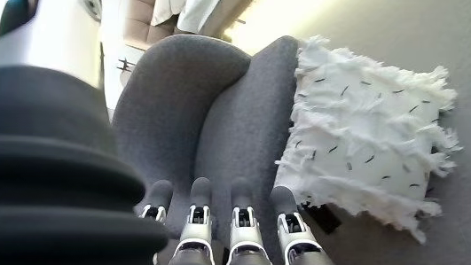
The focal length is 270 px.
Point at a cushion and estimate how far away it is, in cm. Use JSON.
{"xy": [366, 131], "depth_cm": 60.4}
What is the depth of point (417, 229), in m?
0.676
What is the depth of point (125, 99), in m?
1.227
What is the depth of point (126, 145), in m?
1.199
